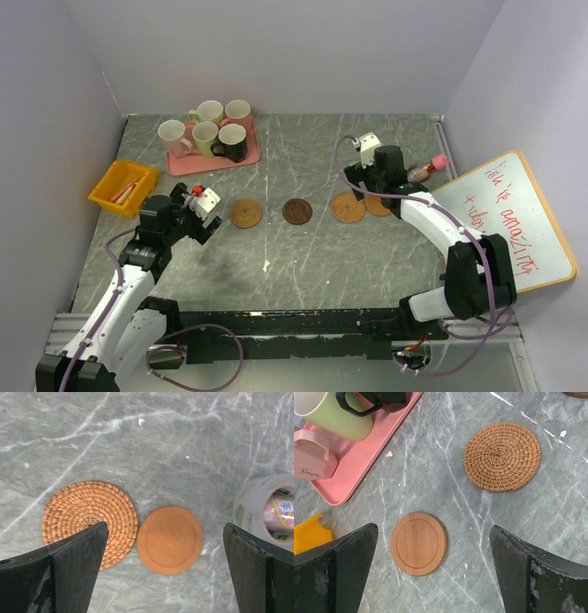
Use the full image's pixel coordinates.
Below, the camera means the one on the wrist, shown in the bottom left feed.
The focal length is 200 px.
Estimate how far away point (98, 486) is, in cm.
23.9
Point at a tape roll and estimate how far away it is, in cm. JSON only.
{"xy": [254, 506], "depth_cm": 26.0}
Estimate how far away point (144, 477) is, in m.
0.257
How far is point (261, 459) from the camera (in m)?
0.311
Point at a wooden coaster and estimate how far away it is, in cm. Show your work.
Position in the image: (171, 540)
Edges: (169, 506), (169, 575)
Apparent size = 575 - 506 = 69 px
Actual size: about 9.0 cm
Distance = focal length * actual size / apparent size = 200 * 9.0 / 69 = 26.1 cm
